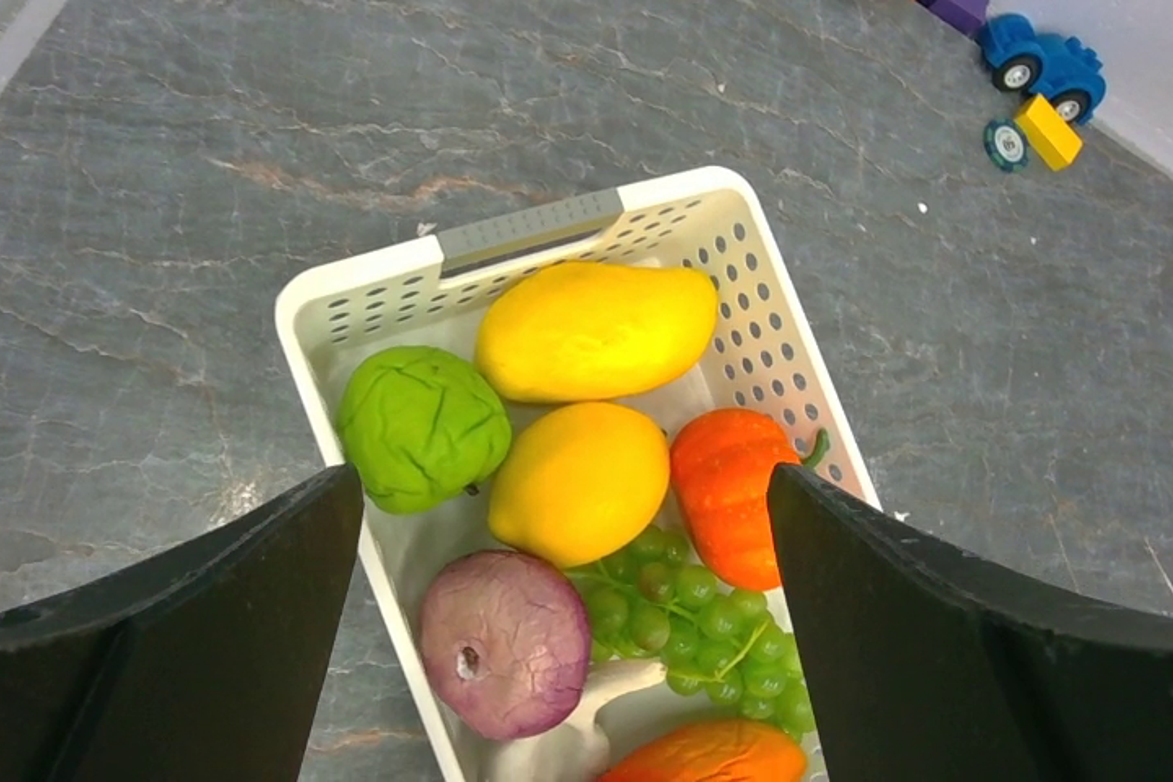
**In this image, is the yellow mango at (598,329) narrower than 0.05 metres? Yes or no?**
no

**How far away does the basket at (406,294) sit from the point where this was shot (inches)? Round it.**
about 11 inches

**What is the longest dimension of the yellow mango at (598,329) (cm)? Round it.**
about 11 centimetres

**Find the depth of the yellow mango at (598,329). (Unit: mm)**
about 308 millimetres

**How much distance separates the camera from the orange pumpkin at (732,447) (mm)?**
about 303 millimetres

